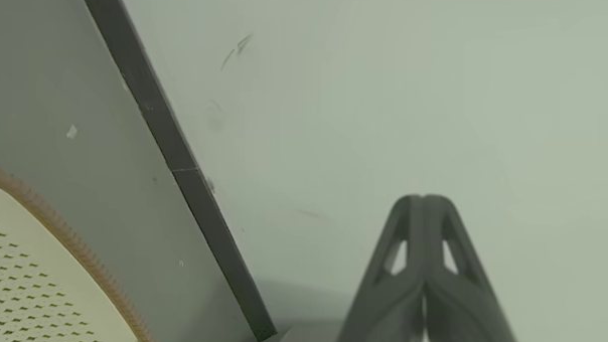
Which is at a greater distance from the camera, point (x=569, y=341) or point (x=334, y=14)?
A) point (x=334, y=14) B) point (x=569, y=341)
B)

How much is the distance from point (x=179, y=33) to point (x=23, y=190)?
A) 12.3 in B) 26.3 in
A)

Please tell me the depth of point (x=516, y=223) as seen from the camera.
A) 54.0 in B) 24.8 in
B)

